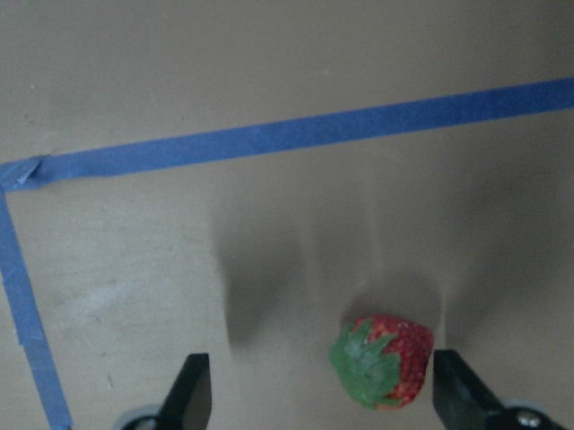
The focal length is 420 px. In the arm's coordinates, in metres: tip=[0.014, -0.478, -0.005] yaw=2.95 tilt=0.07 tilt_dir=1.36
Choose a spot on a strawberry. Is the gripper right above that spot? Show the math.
Strawberry: at (379, 354)
Going straight down, the gripper lands at: (319, 361)
Offset right in the image ≈ 0.018 m
Offset up in the image ≈ 0.017 m
Image right, in the arm's axes = (cos(yaw), sin(yaw)) = (cos(2.95), sin(2.95)) = (-0.982, 0.190)
Image up, in the arm's axes = (-sin(yaw), cos(yaw)) = (-0.190, -0.982)
Move = offset right * image right + offset up * image up = 0.018 * (-0.982, 0.190) + 0.017 * (-0.190, -0.982) = (-0.021, -0.013) m
Target = tip + move = (0.014, -0.478) + (-0.021, -0.013) = (-0.007, -0.491) m
Distance to move = sqrt((-0.021)^2 + (-0.013)^2) = 0.025 m
Lined up (within 0.02 m)? 0.025 >= 0.02, so no
